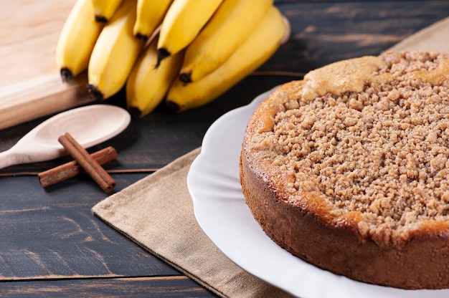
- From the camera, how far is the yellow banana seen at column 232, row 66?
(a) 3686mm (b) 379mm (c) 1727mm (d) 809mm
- (d) 809mm
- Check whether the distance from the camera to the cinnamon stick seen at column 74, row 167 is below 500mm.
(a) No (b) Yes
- (a) No
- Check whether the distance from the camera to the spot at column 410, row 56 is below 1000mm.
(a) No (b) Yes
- (b) Yes
